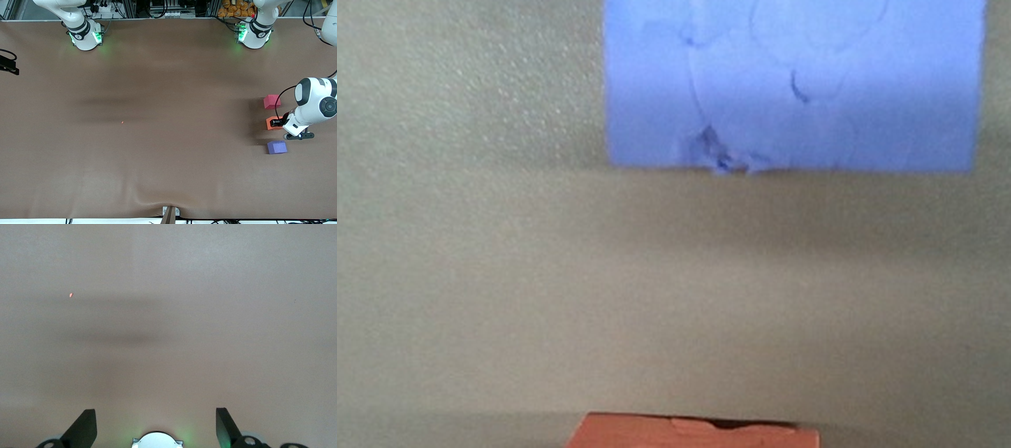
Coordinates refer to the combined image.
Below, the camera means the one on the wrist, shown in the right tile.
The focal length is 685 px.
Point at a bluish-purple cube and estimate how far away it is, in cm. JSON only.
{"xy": [791, 32], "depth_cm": 10.9}
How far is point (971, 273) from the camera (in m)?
0.177
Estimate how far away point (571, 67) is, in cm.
16.4
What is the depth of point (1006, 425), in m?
0.187
